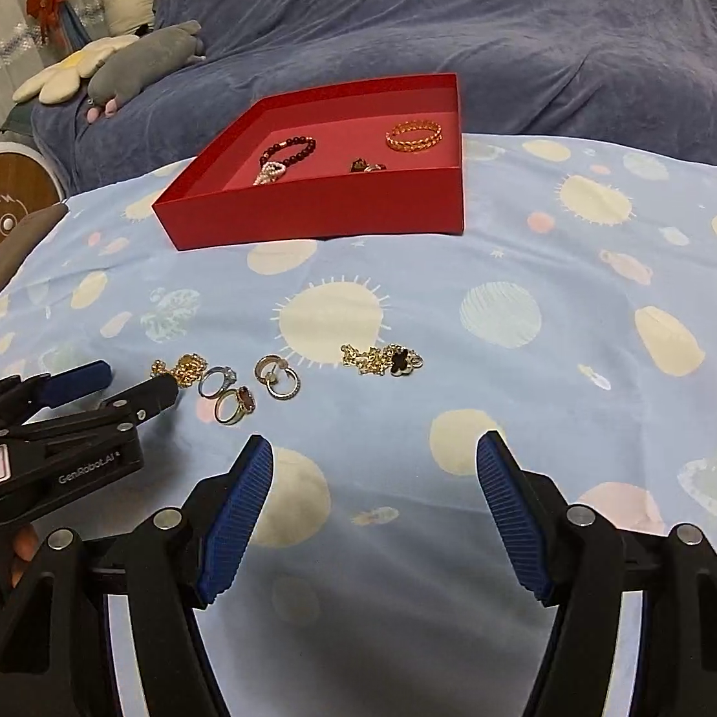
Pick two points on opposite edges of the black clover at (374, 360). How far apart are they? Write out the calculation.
Physical size ≈ 4.2 cm
Opposite edges: (341, 360), (422, 360)
Size in the image = 422 − 341 = 81 px
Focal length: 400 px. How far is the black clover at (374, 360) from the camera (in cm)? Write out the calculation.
Depth = focal length × physical size / size in the image = 400 × 4.2 / 81 = 20.7 cm
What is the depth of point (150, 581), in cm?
5.4
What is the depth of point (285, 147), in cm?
40.2
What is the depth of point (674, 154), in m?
0.59
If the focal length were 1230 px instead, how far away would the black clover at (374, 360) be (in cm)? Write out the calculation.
Depth = focal length × physical size / size in the image = 1230 × 4.2 / 81 = 63.8 cm
